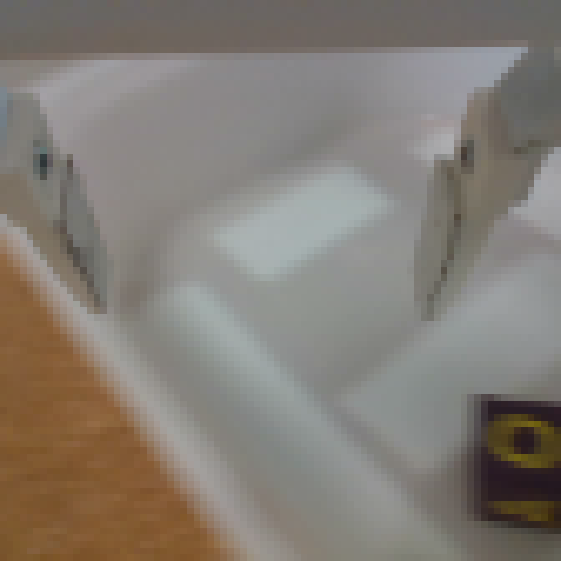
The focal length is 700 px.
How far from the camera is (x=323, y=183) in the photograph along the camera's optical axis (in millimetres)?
279

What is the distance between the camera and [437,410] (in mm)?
224

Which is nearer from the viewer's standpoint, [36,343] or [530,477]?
[530,477]

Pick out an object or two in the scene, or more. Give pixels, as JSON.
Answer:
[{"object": "white tray", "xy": [317, 384]}]

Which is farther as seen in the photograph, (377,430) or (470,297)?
(470,297)

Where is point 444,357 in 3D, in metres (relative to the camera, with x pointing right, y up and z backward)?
(0.052, -0.025, -0.234)

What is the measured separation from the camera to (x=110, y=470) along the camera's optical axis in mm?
221

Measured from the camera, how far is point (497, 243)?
0.846 ft

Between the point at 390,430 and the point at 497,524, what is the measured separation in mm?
40

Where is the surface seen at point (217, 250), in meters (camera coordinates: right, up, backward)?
(-0.027, 0.012, -0.265)

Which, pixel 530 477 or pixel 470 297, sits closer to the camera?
pixel 530 477

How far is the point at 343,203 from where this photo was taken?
27.3 cm

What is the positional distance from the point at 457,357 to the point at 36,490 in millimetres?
140

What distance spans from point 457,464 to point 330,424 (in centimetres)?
4.0

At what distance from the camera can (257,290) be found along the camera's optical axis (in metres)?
0.255

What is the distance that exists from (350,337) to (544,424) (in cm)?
6.7

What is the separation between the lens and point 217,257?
264mm

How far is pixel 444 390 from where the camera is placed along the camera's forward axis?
0.228 metres
